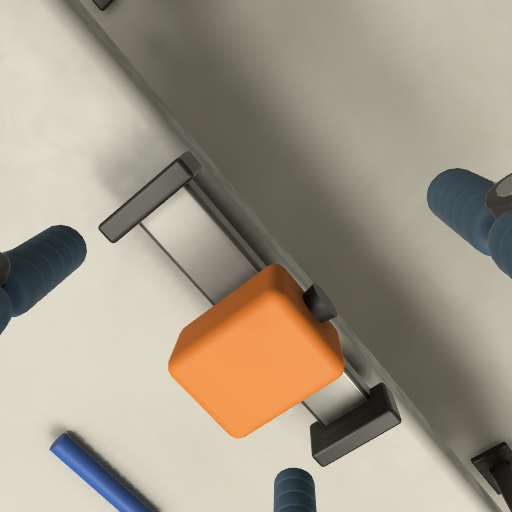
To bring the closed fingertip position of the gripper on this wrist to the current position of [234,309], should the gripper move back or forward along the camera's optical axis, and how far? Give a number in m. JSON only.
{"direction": "forward", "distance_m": 0.103}

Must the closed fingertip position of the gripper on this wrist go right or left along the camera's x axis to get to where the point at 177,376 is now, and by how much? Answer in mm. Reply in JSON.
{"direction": "left", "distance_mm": 48}

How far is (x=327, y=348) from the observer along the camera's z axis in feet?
0.870

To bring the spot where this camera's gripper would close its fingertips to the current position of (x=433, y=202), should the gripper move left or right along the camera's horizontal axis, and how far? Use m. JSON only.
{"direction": "right", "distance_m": 0.047}

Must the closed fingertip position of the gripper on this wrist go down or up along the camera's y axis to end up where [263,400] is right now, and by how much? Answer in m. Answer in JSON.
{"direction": "down", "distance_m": 0.061}

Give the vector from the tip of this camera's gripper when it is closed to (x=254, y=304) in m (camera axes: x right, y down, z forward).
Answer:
(-0.005, 0.004, 0.093)

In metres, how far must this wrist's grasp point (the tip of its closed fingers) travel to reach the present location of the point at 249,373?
0.113

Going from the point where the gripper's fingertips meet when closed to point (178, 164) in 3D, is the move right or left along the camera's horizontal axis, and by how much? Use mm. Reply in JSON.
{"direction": "left", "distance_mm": 49}

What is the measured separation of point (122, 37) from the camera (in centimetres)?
102.8

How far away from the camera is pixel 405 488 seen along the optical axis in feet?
1.374

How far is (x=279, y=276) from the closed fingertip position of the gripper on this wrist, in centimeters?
11.0

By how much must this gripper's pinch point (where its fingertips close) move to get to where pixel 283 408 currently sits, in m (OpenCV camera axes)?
(0.012, 0.066, 0.112)

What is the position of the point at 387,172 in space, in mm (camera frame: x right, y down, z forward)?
(301, -191, 1097)

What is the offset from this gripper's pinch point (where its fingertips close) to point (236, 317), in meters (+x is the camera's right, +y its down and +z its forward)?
(-0.014, 0.012, 0.096)

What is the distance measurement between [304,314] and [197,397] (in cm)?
8.0

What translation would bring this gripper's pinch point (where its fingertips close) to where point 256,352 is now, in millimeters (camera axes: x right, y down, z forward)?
(-3, 31, 99)

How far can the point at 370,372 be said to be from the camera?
0.386 meters

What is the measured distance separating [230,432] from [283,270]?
10.1cm

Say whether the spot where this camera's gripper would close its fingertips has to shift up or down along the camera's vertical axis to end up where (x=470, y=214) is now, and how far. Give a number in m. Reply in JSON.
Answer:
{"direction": "up", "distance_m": 0.032}

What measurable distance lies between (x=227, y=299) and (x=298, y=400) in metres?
0.073
